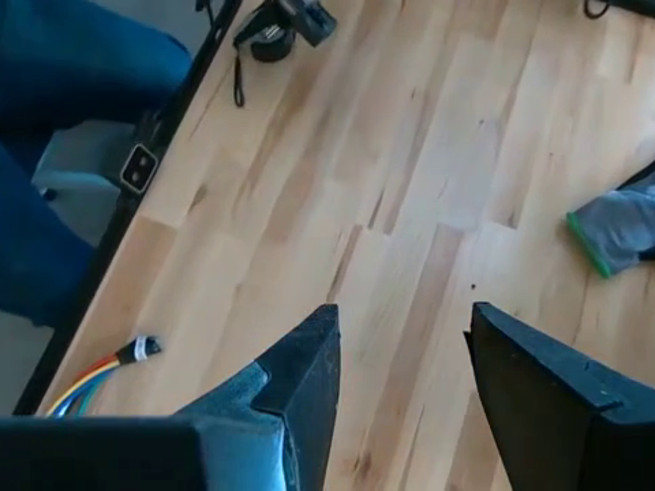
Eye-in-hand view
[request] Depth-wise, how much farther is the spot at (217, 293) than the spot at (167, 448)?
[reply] Roughly 44.1 centimeters
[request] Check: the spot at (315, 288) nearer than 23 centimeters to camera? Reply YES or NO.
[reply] NO
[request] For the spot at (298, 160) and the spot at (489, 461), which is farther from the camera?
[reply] The spot at (298, 160)
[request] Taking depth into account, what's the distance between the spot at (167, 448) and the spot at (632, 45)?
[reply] Roughly 69.2 centimeters
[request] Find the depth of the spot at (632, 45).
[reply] Roughly 53.0 centimeters
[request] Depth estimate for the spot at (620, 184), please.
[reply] Roughly 48.5 centimeters
